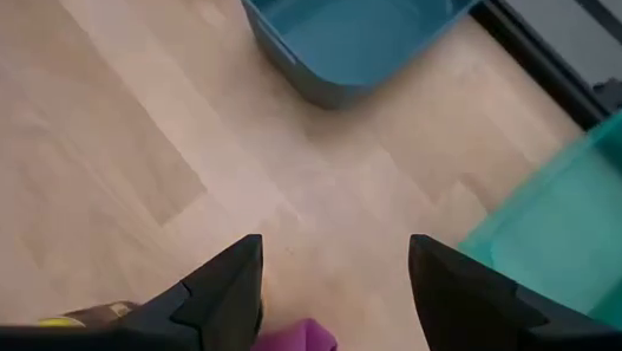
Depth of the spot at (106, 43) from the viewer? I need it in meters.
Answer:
0.339
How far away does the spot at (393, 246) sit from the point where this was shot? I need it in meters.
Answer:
0.320
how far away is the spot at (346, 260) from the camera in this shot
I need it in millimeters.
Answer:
314
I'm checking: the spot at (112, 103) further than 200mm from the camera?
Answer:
Yes.
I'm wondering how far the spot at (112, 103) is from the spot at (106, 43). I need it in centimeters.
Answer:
5.9
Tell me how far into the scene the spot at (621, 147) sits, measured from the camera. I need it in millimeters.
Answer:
337
